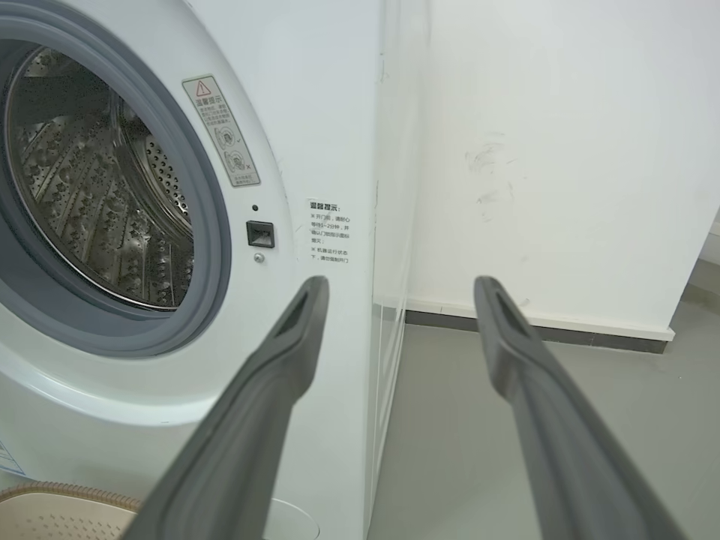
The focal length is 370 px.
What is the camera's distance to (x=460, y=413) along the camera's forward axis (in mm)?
760

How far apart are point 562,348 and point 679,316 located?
1.593 feet

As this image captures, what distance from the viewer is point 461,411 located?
2.517 ft

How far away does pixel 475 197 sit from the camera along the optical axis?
0.855m

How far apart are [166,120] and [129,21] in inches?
2.68

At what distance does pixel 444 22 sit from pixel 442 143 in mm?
237

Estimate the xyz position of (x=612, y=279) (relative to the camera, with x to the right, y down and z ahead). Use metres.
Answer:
(0.623, 0.023, 0.854)

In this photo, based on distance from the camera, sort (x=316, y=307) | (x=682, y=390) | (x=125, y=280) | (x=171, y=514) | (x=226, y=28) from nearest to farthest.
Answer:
(x=171, y=514) → (x=316, y=307) → (x=226, y=28) → (x=125, y=280) → (x=682, y=390)

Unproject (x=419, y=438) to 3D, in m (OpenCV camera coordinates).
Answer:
(0.115, 0.326, 0.709)

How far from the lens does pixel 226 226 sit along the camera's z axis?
0.327m

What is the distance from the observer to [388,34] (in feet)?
0.747

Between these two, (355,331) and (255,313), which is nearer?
(355,331)

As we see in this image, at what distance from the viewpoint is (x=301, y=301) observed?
0.102 m

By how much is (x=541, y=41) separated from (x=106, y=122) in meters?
0.834

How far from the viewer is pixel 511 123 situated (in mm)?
768

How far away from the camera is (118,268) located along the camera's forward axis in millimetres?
685

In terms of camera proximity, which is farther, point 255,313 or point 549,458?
point 255,313
